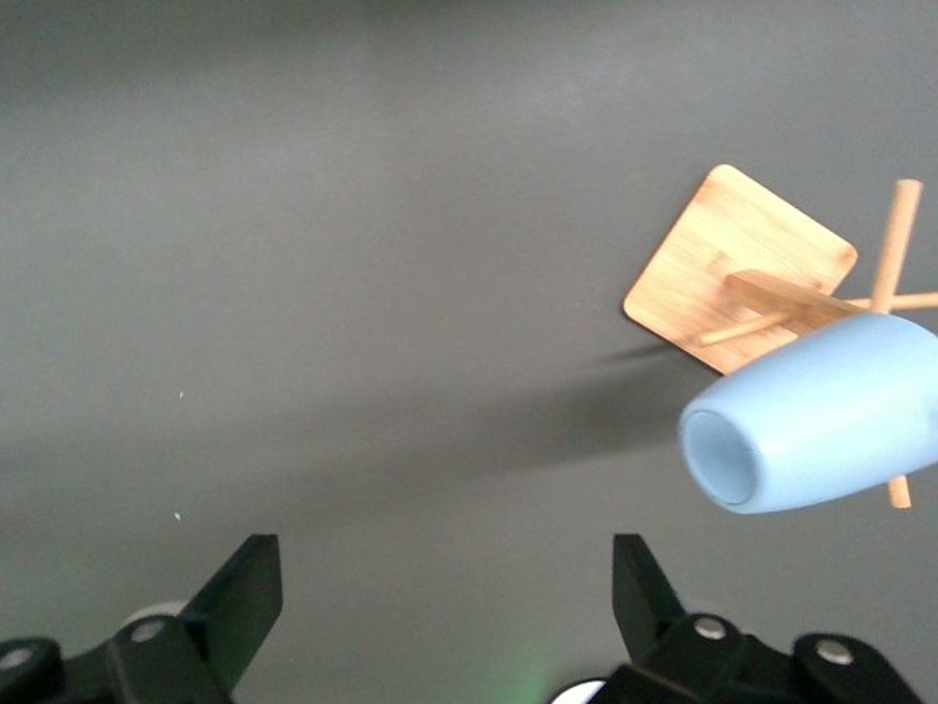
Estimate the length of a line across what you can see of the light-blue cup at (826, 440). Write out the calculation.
Physical size ≈ 7.1 cm
Edge pixels: (790, 343), (847, 493)
Size in pixels = √((847 - 790)² + (493 - 343)²) = 160 px
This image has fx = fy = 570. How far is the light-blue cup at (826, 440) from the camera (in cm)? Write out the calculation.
Depth = focal length · physical size / size in pixels = 570 · 7.1 / 160 = 25.3 cm
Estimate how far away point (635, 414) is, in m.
0.576
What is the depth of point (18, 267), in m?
0.580
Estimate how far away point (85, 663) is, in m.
0.103
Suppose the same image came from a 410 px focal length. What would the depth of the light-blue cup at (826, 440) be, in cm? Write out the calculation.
Depth = focal length · physical size / size in pixels = 410 · 7.1 / 160 = 18.2 cm
